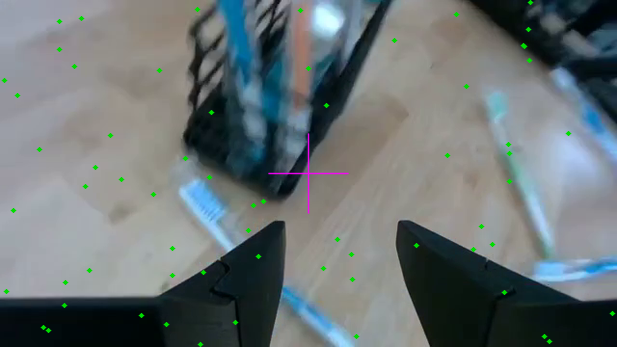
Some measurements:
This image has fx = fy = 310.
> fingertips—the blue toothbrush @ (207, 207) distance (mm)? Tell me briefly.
The fingertips are 112mm from the blue toothbrush @ (207, 207).
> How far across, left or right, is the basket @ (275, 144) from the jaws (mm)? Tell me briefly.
About 31mm left, I think.
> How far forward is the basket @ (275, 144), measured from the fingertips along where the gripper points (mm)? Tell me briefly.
That'd be 83mm.
